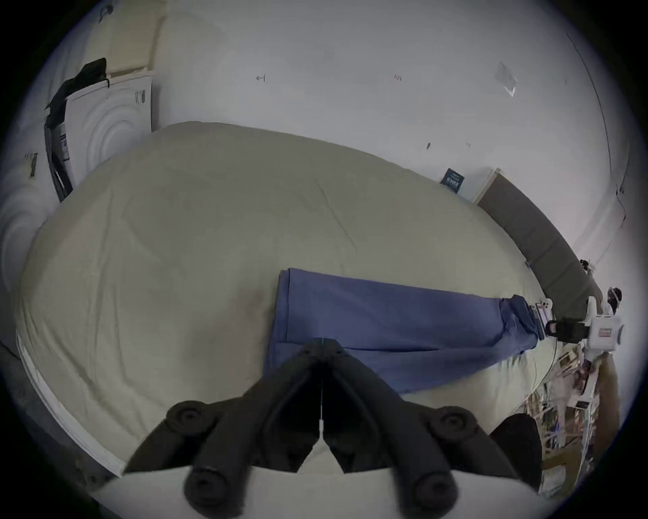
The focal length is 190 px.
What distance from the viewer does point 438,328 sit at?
236mm

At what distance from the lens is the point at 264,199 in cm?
35.0

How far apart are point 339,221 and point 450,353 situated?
0.298m

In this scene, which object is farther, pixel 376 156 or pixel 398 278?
pixel 376 156

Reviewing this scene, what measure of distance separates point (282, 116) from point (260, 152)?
0.459 m

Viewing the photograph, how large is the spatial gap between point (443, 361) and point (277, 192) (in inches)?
16.34

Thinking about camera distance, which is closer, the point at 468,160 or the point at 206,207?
the point at 206,207

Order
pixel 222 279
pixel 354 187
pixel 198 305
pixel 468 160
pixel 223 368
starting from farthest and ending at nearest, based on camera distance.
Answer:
pixel 468 160 > pixel 354 187 > pixel 222 279 > pixel 198 305 > pixel 223 368

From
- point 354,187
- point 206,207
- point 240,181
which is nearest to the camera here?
point 206,207

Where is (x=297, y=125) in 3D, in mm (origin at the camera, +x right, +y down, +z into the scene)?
(-135, -686, 817)

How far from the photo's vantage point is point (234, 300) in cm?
21.1

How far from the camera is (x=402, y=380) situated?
7.14 inches

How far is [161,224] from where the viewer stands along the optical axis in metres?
0.241

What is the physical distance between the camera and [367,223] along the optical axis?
0.393 m

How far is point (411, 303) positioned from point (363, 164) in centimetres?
63.8

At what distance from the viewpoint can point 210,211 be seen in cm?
29.0

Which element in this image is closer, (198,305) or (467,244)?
(198,305)

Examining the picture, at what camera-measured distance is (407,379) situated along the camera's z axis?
7.21 inches

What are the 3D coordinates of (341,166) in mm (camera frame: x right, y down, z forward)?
(57, -317, 599)

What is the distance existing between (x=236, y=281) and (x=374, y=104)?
1026 mm

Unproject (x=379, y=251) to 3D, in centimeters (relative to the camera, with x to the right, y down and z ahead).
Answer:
(10.2, -1.7, 34.3)

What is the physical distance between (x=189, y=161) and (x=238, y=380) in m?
0.536

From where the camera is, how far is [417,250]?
1.269 ft
